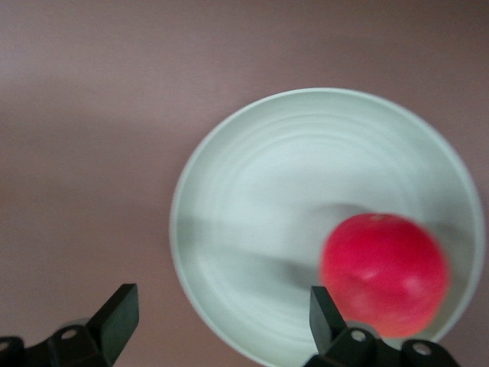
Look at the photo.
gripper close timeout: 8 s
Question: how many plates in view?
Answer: just one

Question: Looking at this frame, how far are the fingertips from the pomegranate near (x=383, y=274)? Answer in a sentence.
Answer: I'd put it at 9.1 centimeters.

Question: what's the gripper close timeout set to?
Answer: It's set to 8 s.

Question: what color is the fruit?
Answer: It's a pinkish red.

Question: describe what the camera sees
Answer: A round red fruit sits on a pale plate on a plain brownish surface, with two black gripper fingers at the bottom edge.

